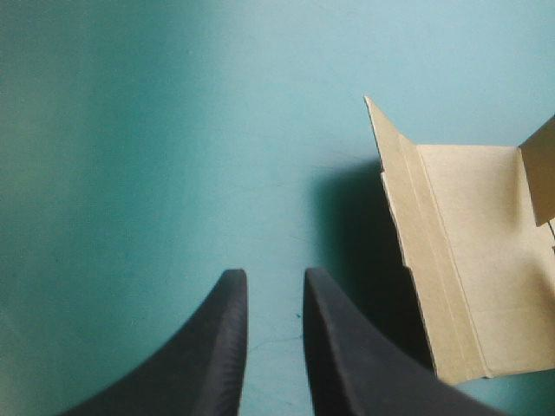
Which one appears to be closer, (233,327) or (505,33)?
(233,327)

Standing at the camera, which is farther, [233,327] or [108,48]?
[108,48]

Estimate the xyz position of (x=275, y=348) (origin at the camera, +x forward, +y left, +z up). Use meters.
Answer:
(0.259, -0.001, -0.098)

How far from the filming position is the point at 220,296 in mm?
98

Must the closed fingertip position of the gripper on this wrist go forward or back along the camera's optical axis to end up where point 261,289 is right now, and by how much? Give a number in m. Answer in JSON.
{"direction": "forward", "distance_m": 0.153}

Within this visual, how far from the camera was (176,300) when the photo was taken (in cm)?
25.8

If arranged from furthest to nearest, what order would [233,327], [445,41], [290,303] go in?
[445,41] → [290,303] → [233,327]

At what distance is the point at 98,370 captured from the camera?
0.234 m

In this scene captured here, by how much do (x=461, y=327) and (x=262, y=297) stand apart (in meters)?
0.124

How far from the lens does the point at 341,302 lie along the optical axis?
96 millimetres

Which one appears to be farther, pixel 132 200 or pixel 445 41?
pixel 445 41

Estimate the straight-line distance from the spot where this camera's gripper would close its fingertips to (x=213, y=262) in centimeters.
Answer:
15.9

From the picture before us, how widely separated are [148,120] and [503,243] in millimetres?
270

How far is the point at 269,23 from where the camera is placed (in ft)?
1.225

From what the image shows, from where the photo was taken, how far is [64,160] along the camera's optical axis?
280mm

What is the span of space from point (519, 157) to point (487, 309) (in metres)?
0.137

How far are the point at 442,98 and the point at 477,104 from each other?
3.4 centimetres

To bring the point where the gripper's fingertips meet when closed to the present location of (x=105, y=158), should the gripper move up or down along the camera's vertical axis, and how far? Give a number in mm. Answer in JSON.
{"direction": "up", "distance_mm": 51}

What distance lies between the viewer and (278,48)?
14.32 inches

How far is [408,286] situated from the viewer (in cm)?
29.5

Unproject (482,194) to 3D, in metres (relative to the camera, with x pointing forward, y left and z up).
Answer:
(0.329, -0.158, -0.006)

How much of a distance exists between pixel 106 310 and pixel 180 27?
22.6 centimetres

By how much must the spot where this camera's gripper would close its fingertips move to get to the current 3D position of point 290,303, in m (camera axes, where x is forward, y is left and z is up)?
(0.152, -0.009, -0.043)

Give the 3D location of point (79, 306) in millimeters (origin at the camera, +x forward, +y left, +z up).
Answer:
(246, 111, -68)

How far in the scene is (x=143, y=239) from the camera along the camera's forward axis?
27.0cm

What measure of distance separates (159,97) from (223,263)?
13.3 centimetres

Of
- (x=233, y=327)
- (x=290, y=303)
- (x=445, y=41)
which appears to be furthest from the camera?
(x=445, y=41)
